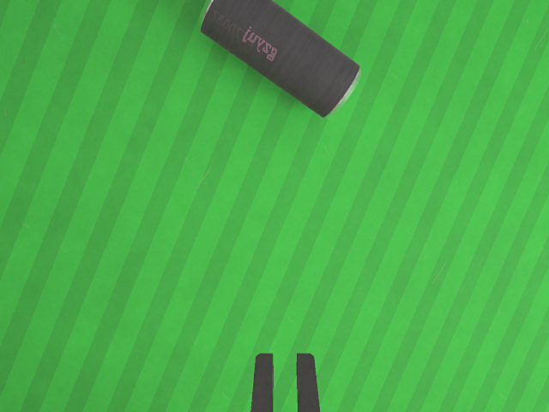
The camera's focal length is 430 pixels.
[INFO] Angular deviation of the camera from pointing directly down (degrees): 11°
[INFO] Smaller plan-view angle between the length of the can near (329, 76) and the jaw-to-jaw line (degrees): 34°
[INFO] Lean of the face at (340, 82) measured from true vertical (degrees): 85°
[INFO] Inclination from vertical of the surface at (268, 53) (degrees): 54°
